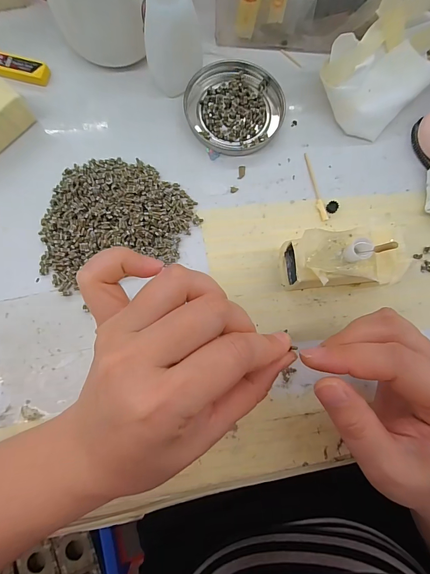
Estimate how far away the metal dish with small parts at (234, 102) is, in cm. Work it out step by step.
Edges: (183, 108), (286, 108)
Actual size: about 8.4 cm
Size in the image = 286 - 183 = 103 px
Focal length: about 320 px
Distance from the camera = focal length * actual size / size in the image = 320 * 8.4 / 103 = 26.1 cm
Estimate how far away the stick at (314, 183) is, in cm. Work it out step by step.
Edges: (304, 154), (326, 221)
Actual size: about 5.6 cm
Size in the image = sqrt((326 - 304)^2 + (221 - 154)^2) = 71 px
Distance from the camera = focal length * actual size / size in the image = 320 * 5.6 / 71 = 25.2 cm
